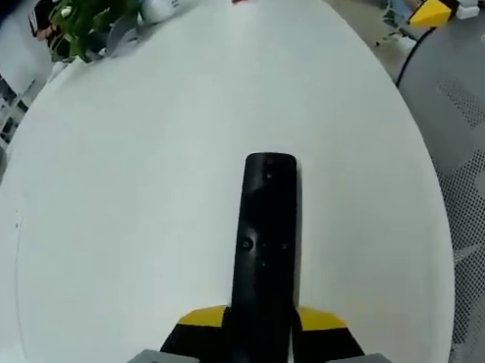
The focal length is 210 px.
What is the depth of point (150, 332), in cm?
11.7
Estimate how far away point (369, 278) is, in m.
0.13
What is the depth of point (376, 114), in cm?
17.6
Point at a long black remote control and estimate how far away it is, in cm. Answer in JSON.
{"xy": [259, 312], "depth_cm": 10.3}
